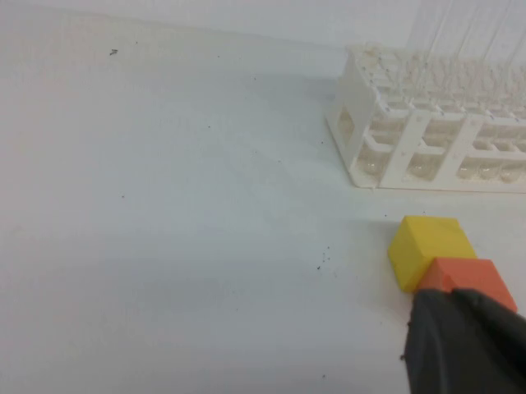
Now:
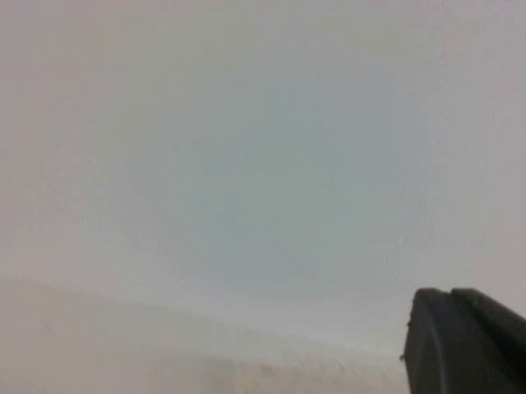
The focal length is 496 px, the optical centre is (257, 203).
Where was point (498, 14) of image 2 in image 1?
out of view
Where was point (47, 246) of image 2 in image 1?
out of view
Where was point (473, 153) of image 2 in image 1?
out of view
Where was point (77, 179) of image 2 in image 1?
out of view
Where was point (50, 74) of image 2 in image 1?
out of view
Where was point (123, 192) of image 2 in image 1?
out of view
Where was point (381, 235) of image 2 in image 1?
out of view
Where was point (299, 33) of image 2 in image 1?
out of view
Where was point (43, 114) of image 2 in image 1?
out of view
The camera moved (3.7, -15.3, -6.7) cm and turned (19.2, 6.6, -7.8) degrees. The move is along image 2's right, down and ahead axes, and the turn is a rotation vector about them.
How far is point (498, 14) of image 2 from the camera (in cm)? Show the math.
In image 1: out of view, so can't triangulate
Depth by eye ≈ 46.0 cm
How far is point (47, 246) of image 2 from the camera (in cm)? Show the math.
In image 1: out of view, so can't triangulate
Depth by eye ≈ 57.6 cm
